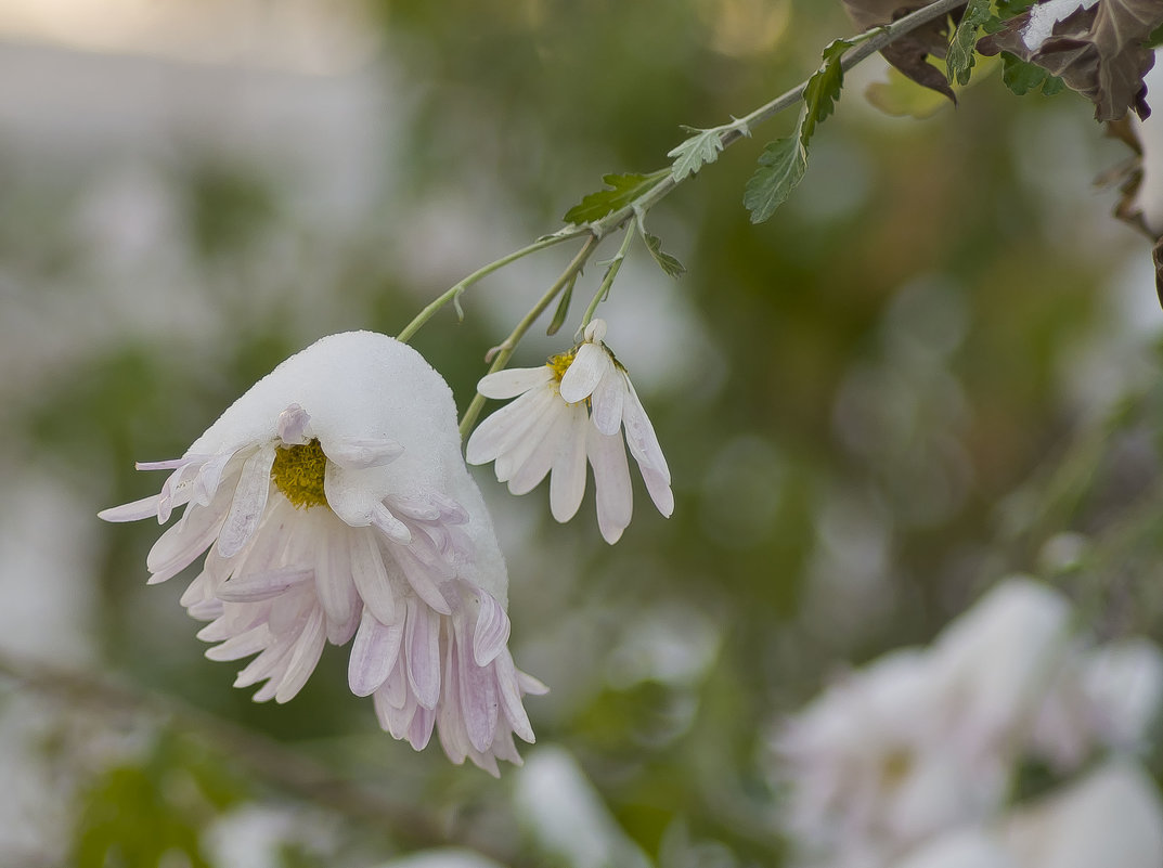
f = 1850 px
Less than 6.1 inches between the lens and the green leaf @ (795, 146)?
no
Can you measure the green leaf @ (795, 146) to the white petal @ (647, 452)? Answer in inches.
About 1.8 inches.
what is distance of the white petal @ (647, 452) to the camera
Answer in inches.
Close to 9.2 inches.
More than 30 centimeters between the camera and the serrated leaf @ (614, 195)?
no
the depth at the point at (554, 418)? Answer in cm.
It's 24.6 centimeters away.
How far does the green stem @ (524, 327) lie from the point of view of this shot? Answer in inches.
The green stem @ (524, 327) sits about 9.4 inches away.
